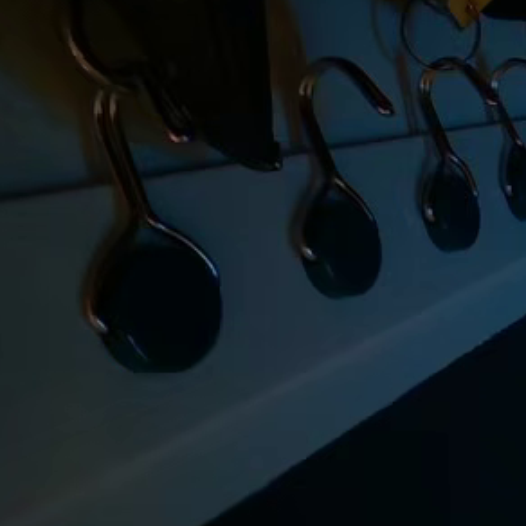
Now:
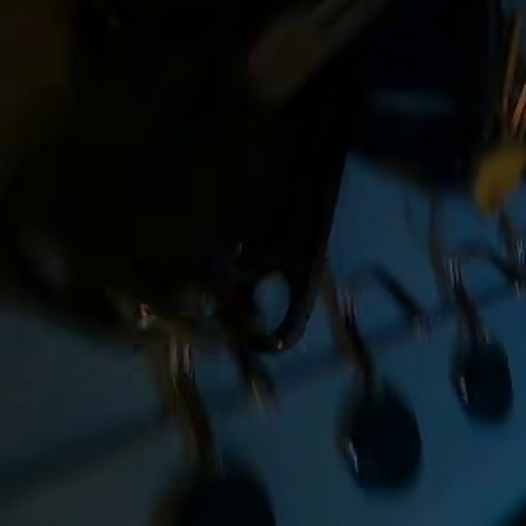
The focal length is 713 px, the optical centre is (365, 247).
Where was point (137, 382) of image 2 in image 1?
[67, 132]
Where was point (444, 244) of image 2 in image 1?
[413, 61]
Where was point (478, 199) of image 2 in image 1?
[449, 3]
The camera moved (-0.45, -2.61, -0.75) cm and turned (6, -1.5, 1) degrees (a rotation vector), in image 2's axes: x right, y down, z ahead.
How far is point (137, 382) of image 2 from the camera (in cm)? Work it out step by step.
Match in image 1: (67, 132)
Lens distortion: small
Without the rotation = (67, 132) rotated by (-6, 1.5, -1) degrees = (91, 213)
Disparity in y = 213 - 382 = -169 px
Pixels from centre = 213 - 247 = -34 px
Depth = (focal length * move down - pixels from centre * move ahead) / disparity = (713 * (-2.61) - (-34) * (-0.75)) / (-169) = (-1860.93 - 25.5) / (-169) = -1886.43 / (-169) = 11.2 cm
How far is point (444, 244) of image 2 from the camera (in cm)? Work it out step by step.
Match in image 1: (413, 61)
Lens distortion: small
Without the rotation = (413, 61) rotated by (-6, 1.5, -1) degrees = (428, 138)
Disparity in y = 138 - 244 = -106 px
Pixels from centre = 138 - 247 = -109 px
Depth = (focal length * move down - pixels from centre * move ahead) / disparity = (713 * (-2.61) - (-109) * (-0.75)) / (-106) = (-1860.93 - 81.75) / (-106) = -1942.68 / (-106) = 18.3 cm
